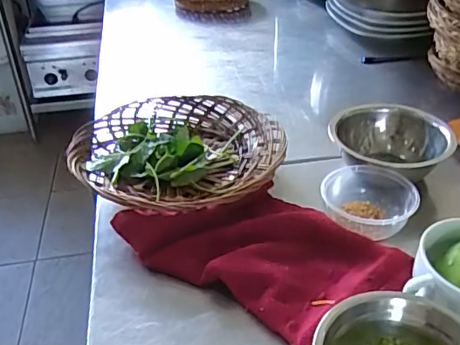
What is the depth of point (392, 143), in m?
0.575
